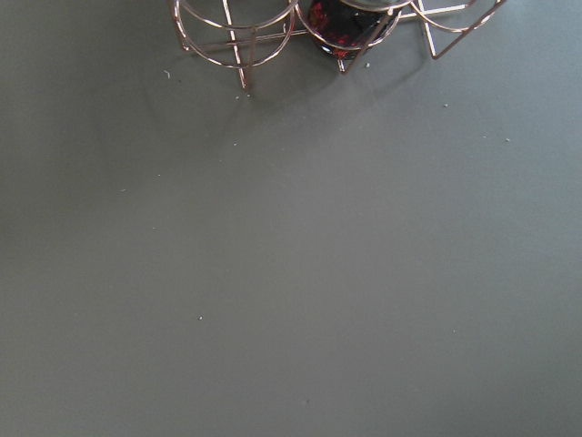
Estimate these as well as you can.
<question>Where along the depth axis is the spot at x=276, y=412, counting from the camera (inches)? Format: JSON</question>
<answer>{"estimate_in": 13.9}</answer>
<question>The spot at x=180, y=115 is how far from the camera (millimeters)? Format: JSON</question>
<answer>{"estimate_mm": 350}</answer>
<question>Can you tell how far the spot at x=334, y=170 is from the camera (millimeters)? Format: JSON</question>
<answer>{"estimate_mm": 357}</answer>
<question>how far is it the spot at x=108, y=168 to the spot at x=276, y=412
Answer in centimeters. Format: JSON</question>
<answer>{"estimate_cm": 24.4}</answer>
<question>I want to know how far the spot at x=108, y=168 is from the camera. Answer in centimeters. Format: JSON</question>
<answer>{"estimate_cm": 34.6}</answer>
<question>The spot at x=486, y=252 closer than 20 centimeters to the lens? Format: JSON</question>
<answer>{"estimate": false}</answer>
